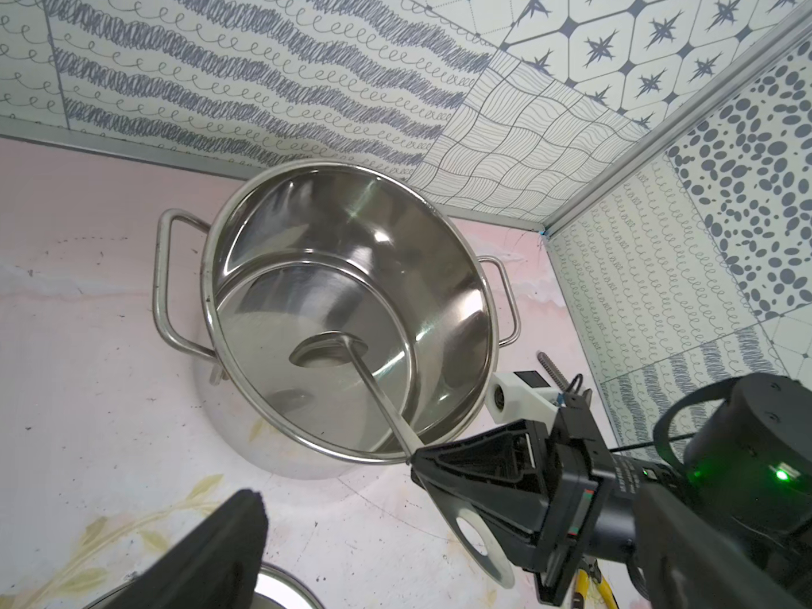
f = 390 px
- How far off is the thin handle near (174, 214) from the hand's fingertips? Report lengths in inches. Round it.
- approximately 11 in
